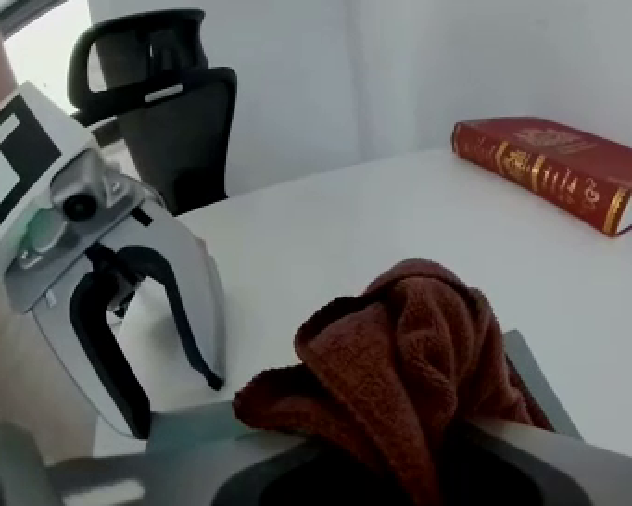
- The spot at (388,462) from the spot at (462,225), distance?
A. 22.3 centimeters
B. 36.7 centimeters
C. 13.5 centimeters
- A.
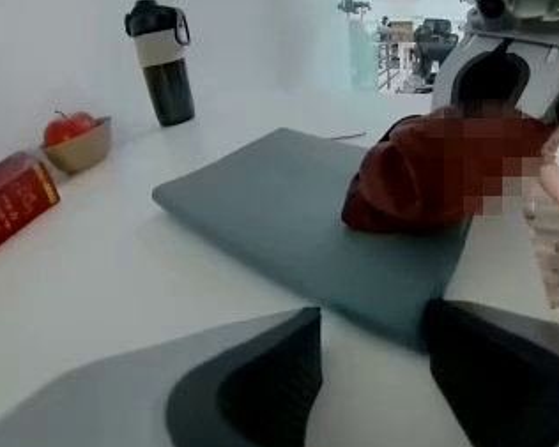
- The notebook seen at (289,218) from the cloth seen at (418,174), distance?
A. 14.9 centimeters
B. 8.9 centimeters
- B.
